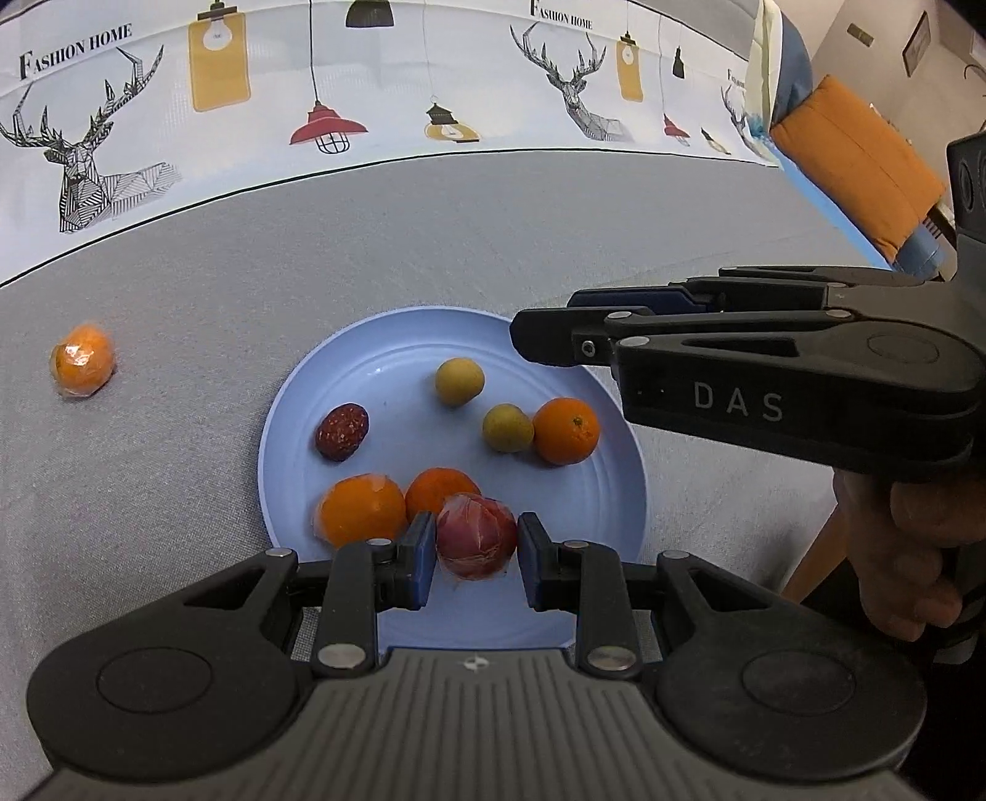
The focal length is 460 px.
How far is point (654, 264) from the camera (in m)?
0.405
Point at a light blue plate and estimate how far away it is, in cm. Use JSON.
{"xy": [381, 363], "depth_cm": 25.8}
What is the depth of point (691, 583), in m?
0.078
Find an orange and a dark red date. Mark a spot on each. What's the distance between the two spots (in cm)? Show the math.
Orange: pixel (566, 426), depth ≈ 24.2 cm
Dark red date: pixel (344, 429), depth ≈ 22.1 cm
Difference across the image ≈ 11.3 cm
Depth difference = 24.2 - 22.1 = 2.1 cm
Distance = sqrt(difference across the image^2 + depth difference^2) = sqrt(11.3^2 + 2.1^2) = 11.5 cm
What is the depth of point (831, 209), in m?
0.857
